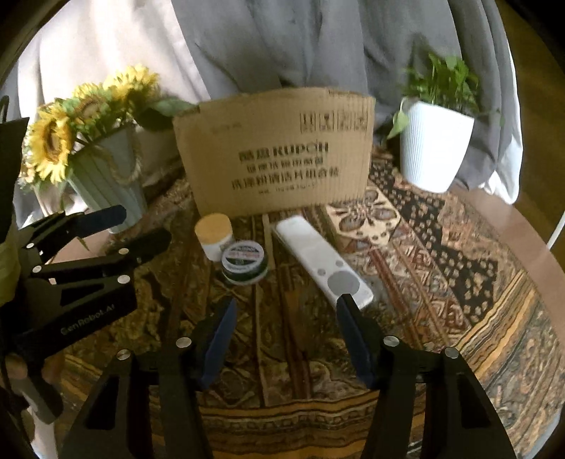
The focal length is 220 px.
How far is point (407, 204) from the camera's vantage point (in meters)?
0.289

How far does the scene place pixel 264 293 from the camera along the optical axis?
200 millimetres

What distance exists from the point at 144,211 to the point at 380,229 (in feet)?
1.238

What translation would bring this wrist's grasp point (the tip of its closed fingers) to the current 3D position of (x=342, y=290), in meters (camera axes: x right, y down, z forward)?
(0.049, 0.006, 0.055)

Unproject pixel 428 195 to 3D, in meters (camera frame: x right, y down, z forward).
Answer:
(0.242, -0.080, 0.307)

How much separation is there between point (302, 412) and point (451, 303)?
17.3 cm

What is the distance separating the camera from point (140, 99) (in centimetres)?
23.9

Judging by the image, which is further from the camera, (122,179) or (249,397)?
(122,179)

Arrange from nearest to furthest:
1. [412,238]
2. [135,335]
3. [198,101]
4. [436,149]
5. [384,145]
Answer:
1. [135,335]
2. [412,238]
3. [436,149]
4. [198,101]
5. [384,145]

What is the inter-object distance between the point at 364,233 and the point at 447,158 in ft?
0.686

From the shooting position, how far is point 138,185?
0.959ft

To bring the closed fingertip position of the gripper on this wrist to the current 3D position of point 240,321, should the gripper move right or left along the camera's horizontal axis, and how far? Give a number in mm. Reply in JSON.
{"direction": "left", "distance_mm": 41}

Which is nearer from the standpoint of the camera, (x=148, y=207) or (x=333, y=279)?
(x=333, y=279)

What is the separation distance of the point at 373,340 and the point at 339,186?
229mm

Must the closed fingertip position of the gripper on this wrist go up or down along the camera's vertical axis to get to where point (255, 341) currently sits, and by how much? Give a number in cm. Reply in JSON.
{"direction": "down", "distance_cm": 4.5}

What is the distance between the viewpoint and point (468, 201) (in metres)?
0.289

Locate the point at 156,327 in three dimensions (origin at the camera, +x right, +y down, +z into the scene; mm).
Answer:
(-127, 84, 175)

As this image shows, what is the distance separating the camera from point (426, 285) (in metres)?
0.187

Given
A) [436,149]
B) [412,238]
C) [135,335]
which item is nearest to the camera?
[135,335]

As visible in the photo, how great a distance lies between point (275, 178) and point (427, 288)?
20.9 centimetres

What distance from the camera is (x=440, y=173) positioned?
286 mm

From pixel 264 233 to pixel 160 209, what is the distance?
20.6 cm

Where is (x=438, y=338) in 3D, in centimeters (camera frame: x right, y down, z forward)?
(13.6, 8.6, 14.5)

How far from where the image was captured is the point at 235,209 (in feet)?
0.891

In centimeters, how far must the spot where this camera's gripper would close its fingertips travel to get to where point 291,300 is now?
6.6

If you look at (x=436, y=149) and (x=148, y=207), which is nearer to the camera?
(x=436, y=149)

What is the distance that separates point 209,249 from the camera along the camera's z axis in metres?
0.221
